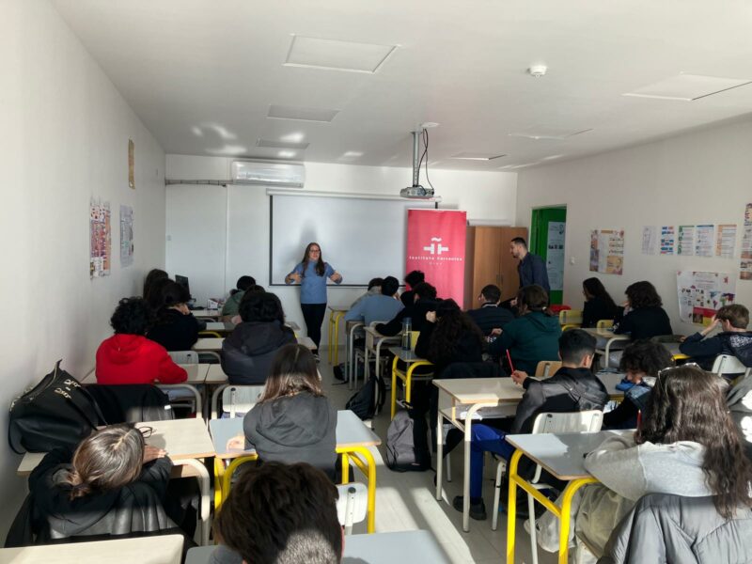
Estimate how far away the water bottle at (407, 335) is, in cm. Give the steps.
Endpoints: (407, 317), (406, 350)
Physical span ~ 28.0 cm
Span in the image = sqrt((407 - 406)**2 + (350 - 317)**2) = 33 px
Focal length ~ 560 px
Depth = focal length * physical span / span in the image = 560 * 28.0 / 33 = 475.2 cm
